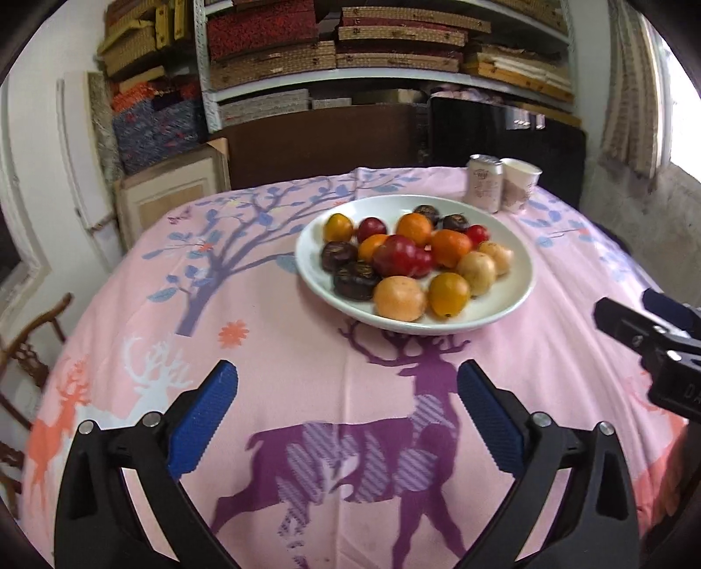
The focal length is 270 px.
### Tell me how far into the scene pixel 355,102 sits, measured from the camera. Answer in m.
1.046 m.

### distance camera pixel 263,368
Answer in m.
0.205 m.

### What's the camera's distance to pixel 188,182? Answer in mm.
976 mm.

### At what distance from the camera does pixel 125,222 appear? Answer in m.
0.988 m.

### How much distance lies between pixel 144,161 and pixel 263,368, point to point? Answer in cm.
145.5 cm.

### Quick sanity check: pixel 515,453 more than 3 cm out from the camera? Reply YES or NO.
YES.

